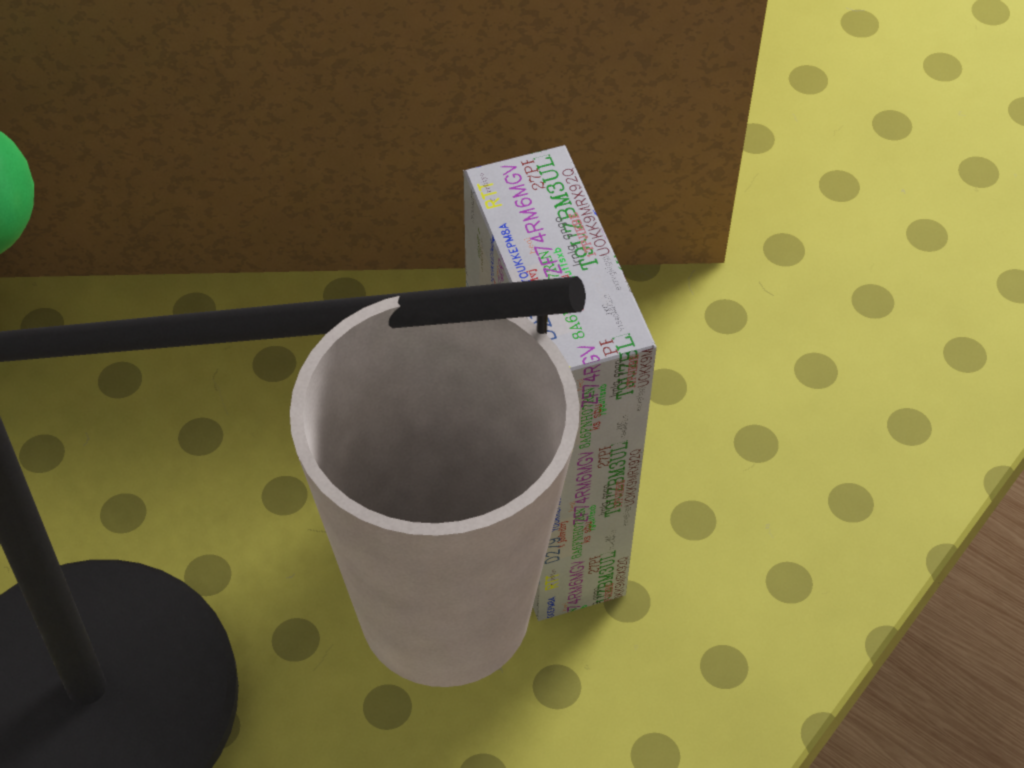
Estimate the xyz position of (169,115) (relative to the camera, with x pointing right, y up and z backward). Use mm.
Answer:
(-135, 106, -758)

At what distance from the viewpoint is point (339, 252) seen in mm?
835

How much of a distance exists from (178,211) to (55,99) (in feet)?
0.264

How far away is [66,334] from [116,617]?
0.829ft

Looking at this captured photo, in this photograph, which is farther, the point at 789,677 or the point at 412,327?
the point at 789,677

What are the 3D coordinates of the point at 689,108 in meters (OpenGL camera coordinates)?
(0.071, 0.110, -0.764)

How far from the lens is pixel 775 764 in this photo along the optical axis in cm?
72.0

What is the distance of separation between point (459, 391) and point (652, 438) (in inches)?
12.79

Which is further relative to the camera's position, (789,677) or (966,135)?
(966,135)

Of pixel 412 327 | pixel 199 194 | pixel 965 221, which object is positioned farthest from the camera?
pixel 965 221

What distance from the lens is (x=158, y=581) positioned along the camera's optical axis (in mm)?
745

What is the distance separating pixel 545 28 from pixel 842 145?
21.7 centimetres

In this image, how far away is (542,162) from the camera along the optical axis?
2.149ft

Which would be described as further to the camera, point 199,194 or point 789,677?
point 199,194

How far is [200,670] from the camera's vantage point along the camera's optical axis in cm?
72.4

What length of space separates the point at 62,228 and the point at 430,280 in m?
0.159

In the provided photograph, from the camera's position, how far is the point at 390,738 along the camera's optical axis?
0.725 meters

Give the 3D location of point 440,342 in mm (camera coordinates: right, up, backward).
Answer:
(-17, 10, -469)

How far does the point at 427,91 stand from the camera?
75.1 cm

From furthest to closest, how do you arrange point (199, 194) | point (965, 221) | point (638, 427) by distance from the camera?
point (965, 221) > point (199, 194) > point (638, 427)

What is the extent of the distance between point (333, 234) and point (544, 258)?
21.2cm

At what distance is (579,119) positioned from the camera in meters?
0.767

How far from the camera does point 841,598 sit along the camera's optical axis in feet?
2.490
